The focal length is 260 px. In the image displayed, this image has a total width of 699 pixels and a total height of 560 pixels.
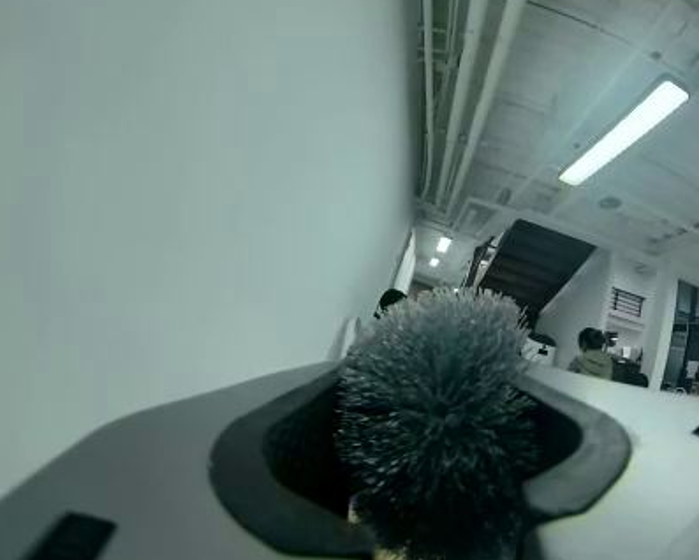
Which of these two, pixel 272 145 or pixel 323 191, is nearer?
pixel 272 145

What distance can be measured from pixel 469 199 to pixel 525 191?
0.651m

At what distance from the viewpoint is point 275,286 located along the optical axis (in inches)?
35.99

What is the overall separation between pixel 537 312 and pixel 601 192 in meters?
2.716

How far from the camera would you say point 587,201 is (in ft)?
6.472

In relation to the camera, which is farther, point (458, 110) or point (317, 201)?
point (458, 110)

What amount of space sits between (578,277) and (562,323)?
71.7 centimetres

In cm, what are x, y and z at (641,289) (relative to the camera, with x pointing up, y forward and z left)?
(-37.9, 255.7, -430.3)

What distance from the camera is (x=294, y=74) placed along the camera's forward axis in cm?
56.0

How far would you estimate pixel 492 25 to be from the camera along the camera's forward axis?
2.993 ft

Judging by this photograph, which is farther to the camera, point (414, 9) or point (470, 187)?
point (470, 187)

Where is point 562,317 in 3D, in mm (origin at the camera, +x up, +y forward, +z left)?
(-681, 3103, -3004)

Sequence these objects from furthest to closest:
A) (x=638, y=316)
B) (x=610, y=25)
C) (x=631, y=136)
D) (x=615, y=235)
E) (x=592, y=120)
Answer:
1. (x=638, y=316)
2. (x=615, y=235)
3. (x=592, y=120)
4. (x=631, y=136)
5. (x=610, y=25)

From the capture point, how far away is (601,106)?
98.0 cm

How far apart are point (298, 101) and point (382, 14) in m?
0.614

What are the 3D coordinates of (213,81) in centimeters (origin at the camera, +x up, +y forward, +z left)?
(33.6, 39.4, 26.5)

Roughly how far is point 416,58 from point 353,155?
2.862ft

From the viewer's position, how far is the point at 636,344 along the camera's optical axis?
2.608 m

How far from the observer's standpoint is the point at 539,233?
2660mm

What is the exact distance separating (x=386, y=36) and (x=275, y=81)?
72.4 cm

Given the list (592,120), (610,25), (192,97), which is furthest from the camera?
(592,120)

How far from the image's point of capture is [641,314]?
255.3 cm

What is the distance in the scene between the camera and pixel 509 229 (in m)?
2.866
